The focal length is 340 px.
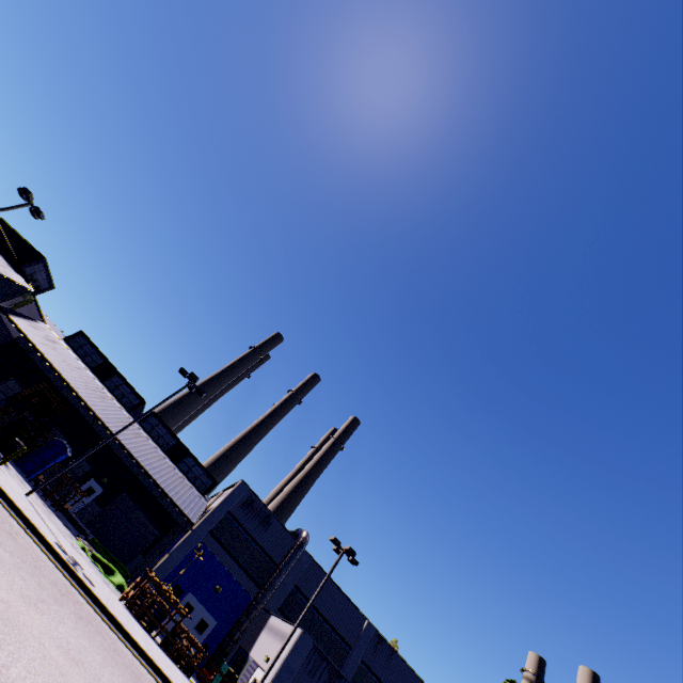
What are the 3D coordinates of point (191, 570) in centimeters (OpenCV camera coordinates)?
(-1105, 1686, 2516)

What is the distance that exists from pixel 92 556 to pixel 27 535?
32.3 ft

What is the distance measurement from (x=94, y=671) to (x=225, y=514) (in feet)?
67.5

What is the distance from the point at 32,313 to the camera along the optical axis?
31625 millimetres

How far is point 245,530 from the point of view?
27.9 m

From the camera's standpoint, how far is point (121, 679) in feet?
32.0

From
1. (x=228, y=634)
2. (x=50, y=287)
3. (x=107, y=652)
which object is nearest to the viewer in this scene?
(x=107, y=652)

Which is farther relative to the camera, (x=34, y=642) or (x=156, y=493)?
(x=156, y=493)

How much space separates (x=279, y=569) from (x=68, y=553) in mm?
16029

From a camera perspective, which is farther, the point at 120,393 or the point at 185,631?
the point at 120,393

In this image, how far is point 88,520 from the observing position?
29172 mm

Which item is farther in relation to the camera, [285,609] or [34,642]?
[285,609]

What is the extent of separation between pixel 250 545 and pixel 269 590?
3.54 meters

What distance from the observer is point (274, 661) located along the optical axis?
18766 millimetres

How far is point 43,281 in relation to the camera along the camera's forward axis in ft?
111

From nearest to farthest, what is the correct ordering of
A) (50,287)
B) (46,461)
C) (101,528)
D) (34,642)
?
(34,642), (46,461), (101,528), (50,287)

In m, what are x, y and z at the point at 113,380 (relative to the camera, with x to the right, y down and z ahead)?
(-25.08, 4.29, 37.59)

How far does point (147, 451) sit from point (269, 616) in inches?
669

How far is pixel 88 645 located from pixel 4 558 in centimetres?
332

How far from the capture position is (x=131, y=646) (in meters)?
13.3

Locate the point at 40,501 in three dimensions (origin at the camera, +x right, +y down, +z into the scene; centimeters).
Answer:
(-1898, 1004, 2150)

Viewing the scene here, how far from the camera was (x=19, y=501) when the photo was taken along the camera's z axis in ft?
48.4

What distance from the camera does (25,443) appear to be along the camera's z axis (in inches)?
999
